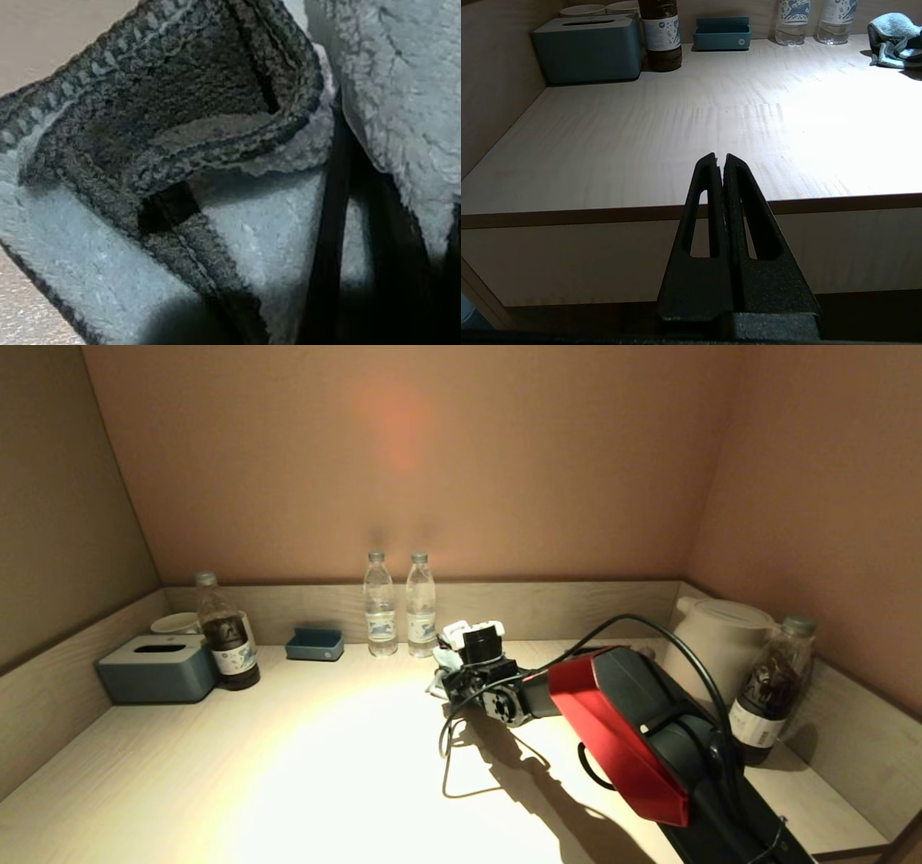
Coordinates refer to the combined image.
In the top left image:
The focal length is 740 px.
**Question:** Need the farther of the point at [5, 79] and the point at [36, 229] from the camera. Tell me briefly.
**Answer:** The point at [5, 79] is further.

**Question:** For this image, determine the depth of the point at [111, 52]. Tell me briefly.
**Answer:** Approximately 12 centimeters.

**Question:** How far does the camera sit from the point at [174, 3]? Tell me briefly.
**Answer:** 12 centimeters or so.

